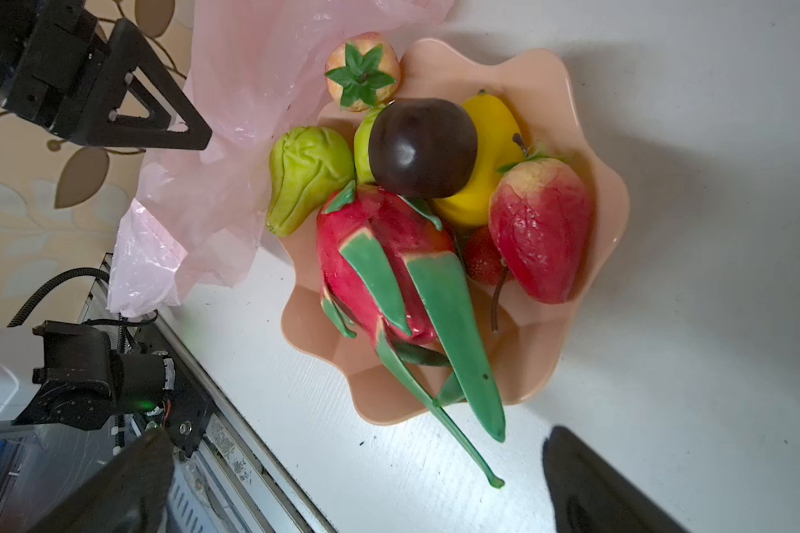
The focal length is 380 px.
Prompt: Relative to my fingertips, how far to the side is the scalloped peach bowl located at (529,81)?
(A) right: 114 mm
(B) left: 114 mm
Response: (A)

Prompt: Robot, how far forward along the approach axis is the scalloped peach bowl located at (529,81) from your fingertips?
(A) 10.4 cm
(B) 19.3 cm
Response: (B)

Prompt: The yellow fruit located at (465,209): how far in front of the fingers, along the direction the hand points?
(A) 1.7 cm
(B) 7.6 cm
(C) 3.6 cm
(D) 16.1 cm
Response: (D)

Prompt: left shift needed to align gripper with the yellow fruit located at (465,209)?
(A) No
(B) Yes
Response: (A)

